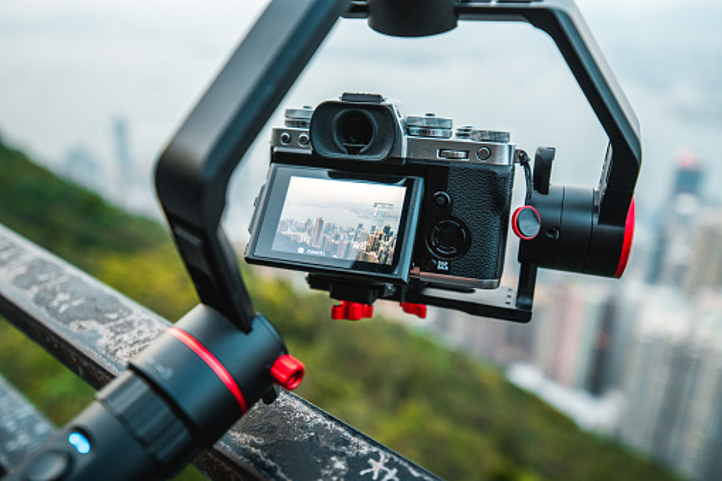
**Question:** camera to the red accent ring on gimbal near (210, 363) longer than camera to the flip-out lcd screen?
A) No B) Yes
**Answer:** A

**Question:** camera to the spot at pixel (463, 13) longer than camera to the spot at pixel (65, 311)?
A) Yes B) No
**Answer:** B

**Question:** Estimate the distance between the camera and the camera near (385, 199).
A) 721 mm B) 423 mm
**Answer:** B

